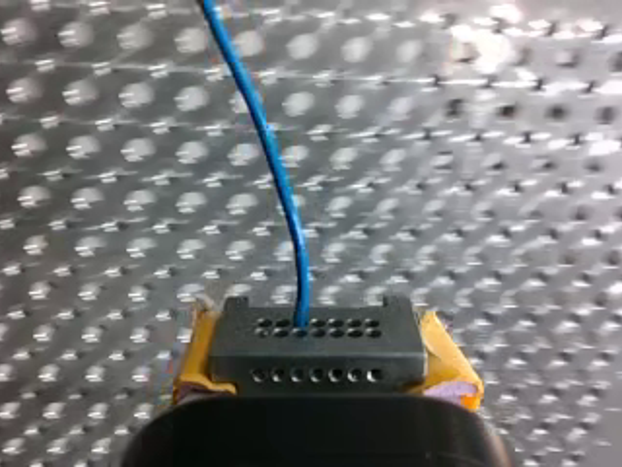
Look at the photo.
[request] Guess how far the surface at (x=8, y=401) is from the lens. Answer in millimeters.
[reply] 257 mm
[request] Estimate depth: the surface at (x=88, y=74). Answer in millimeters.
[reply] 211 mm
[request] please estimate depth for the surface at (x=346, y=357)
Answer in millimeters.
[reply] 105 mm
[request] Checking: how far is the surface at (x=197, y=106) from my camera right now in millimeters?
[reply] 217 mm
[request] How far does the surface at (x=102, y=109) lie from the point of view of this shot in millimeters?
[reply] 215 mm
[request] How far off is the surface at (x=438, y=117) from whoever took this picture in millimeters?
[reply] 224 mm
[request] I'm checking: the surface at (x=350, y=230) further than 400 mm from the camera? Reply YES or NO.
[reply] NO
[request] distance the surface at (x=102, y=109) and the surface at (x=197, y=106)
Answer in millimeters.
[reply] 35 mm
